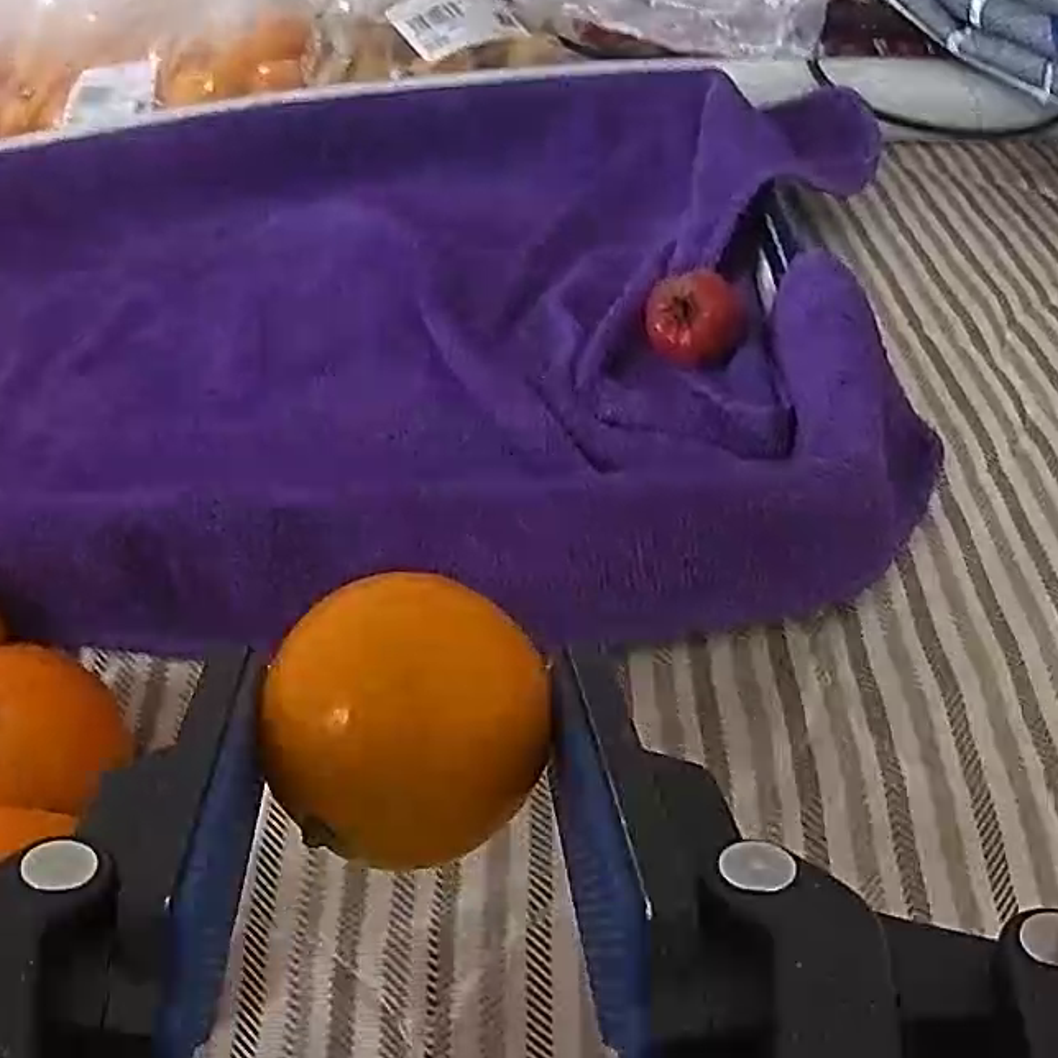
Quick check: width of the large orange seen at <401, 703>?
0.03 metres
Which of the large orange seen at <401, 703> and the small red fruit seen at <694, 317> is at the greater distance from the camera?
the small red fruit
